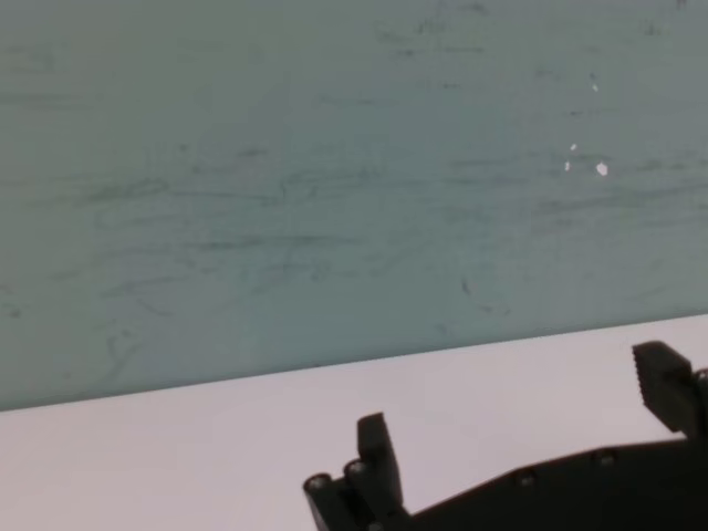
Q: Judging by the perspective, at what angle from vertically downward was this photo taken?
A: 74 degrees.
